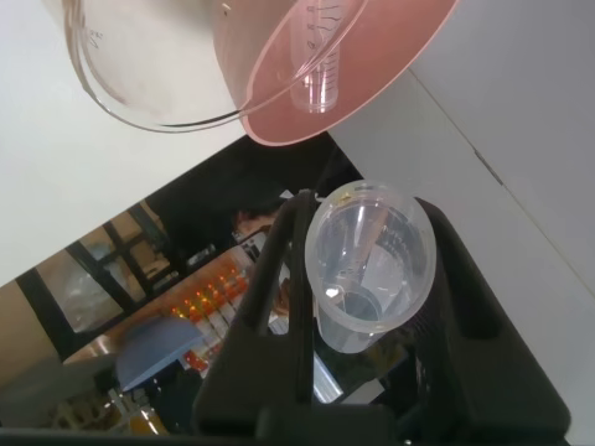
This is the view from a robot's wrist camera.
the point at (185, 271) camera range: 95 cm.
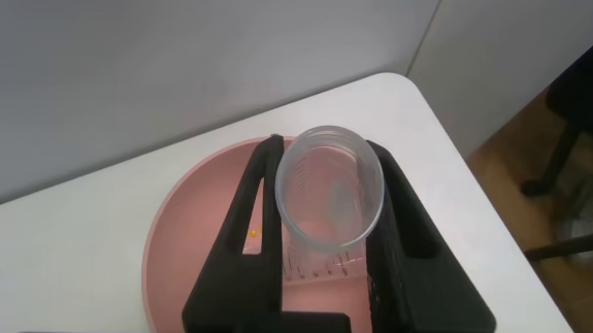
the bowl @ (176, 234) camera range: 21 cm.
